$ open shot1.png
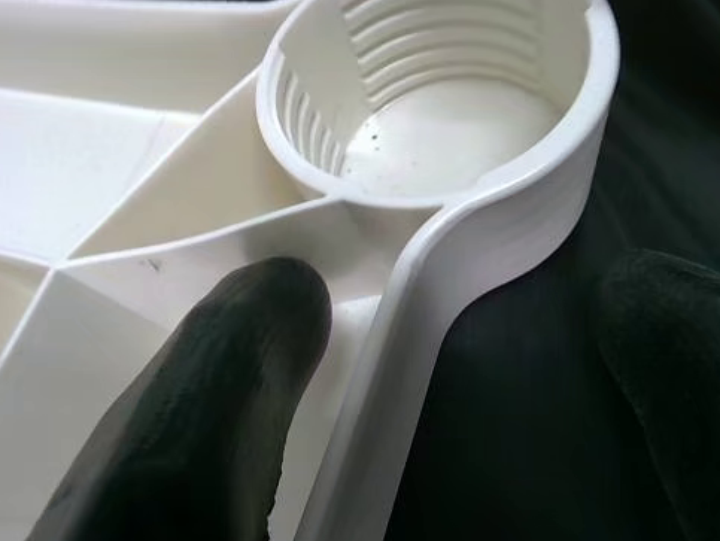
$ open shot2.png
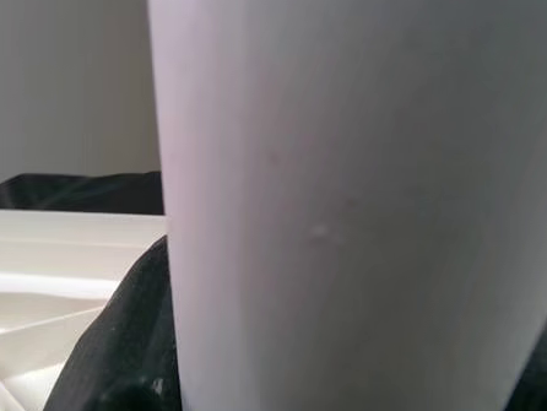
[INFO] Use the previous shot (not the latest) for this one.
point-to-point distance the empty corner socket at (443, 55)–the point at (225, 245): 0.068 m
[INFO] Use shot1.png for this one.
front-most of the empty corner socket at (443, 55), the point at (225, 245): The point at (225, 245)
